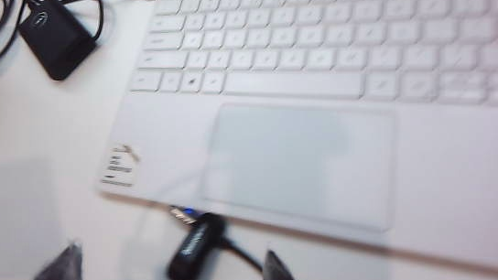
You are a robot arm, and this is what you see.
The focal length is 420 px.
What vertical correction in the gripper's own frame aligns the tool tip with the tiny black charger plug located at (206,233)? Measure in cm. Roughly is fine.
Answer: down 12
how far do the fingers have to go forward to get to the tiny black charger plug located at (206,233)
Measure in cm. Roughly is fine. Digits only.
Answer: 11
